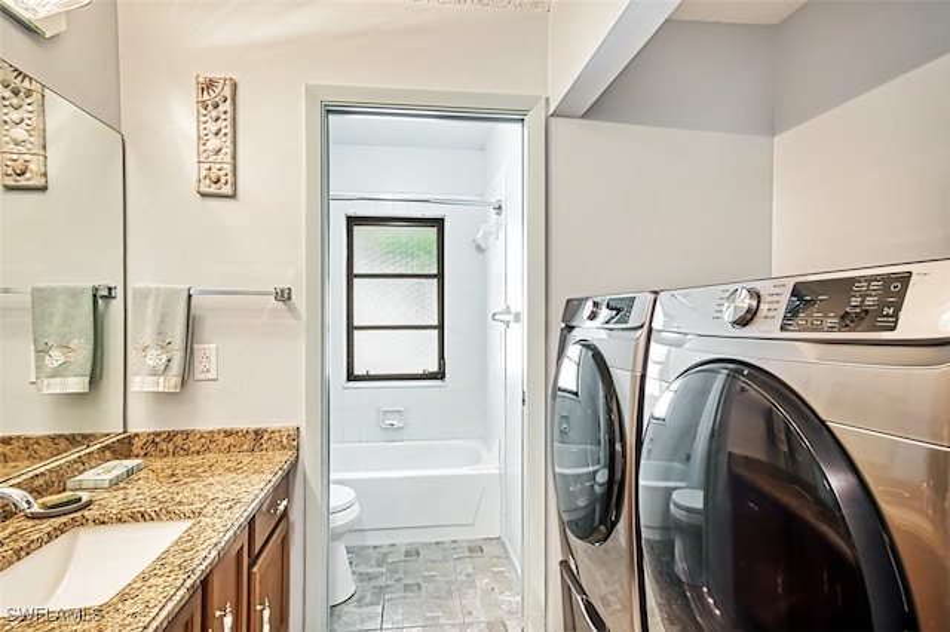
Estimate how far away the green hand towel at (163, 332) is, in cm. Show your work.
Edges: (161, 285), (157, 392)
Physical size ≈ 35.9 cm
Size in pixels = √((161 - 157)² + (392 - 285)²) = 107 px
Focal length ≈ 510 px
Depth = focal length × physical size / size in pixels = 510 × 35.9 / 107 = 171.1 cm
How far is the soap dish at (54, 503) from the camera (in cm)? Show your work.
Edges: (24, 514), (91, 497)
Physical size ≈ 16.9 cm
Size in pixels = √((91 - 24)² + (514 - 497)²) = 69 px
Depth = focal length × physical size / size in pixels = 510 × 16.9 / 69 = 124.9 cm
